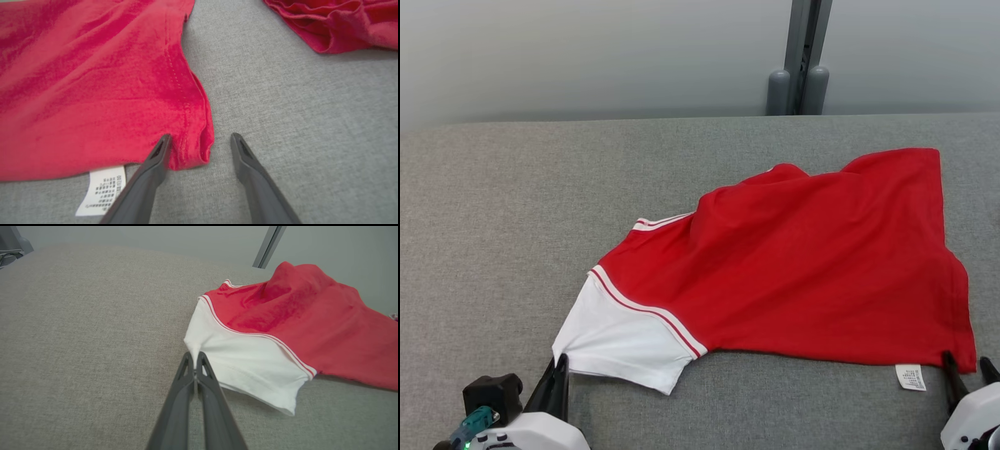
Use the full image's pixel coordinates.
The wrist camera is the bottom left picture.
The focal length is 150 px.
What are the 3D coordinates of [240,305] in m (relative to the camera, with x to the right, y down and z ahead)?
(0.060, -0.041, 0.223)

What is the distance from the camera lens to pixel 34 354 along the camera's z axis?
0.149 meters

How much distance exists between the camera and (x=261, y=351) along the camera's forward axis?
5.95 inches

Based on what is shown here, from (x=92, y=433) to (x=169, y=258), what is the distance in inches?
13.30

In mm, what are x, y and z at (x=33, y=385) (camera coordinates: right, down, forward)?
(-152, 48, 132)

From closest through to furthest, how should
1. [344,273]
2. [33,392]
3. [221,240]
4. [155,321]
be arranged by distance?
[33,392] → [155,321] → [221,240] → [344,273]

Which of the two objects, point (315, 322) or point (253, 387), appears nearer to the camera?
point (253, 387)

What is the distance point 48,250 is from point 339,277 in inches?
40.32

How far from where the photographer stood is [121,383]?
14.8 centimetres

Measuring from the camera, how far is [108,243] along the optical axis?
0.561m

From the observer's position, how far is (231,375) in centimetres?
12.8

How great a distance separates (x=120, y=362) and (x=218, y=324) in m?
0.112

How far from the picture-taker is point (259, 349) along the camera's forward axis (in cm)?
15.2

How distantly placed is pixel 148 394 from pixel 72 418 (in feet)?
0.210

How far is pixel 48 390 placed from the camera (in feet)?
0.436

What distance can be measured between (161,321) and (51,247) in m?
0.334

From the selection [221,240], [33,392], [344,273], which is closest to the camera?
[33,392]

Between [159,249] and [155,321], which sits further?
[159,249]

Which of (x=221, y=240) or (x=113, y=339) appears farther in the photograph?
(x=221, y=240)

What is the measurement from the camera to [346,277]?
0.670 metres

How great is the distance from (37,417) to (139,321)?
0.129m

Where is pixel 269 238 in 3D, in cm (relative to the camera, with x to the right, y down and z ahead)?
(26.5, -35.6, 56.7)

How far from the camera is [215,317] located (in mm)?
178
